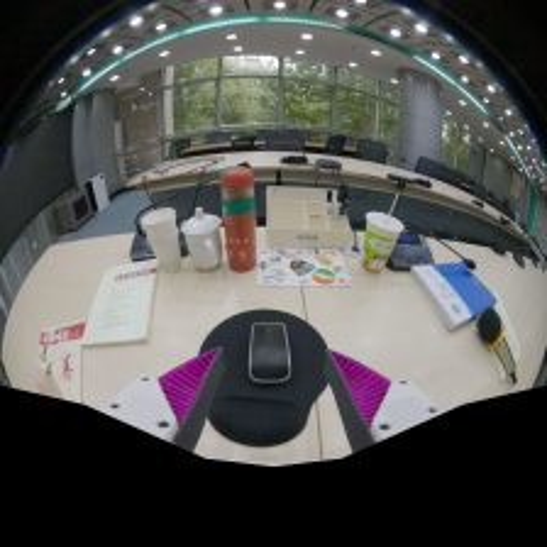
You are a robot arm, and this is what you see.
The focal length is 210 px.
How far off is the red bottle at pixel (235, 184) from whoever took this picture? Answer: 36.3 centimetres.
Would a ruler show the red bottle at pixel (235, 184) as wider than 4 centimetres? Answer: Yes.
